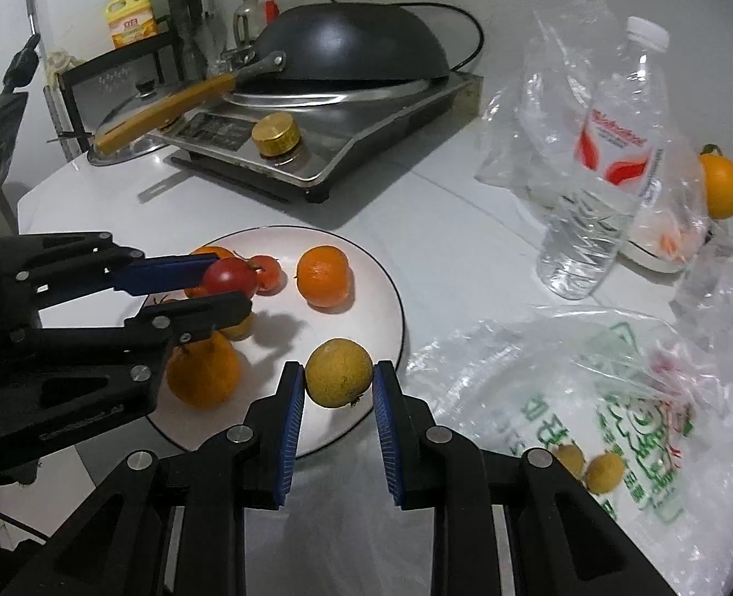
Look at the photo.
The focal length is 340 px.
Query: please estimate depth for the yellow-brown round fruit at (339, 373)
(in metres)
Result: The yellow-brown round fruit at (339, 373) sits 0.114 metres from the camera.
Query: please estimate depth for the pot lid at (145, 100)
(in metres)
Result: The pot lid at (145, 100) sits 0.463 metres from the camera.
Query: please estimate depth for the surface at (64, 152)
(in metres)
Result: The surface at (64, 152) sits 0.785 metres from the camera.
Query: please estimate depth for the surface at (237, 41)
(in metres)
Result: The surface at (237, 41) sits 0.565 metres from the camera.
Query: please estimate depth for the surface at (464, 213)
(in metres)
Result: The surface at (464, 213) sits 0.323 metres from the camera.
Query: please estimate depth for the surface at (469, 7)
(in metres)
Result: The surface at (469, 7) sits 0.387 metres from the camera.
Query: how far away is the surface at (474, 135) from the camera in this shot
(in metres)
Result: From the viewpoint of this photo, the surface at (474, 135) is 0.461 metres away.
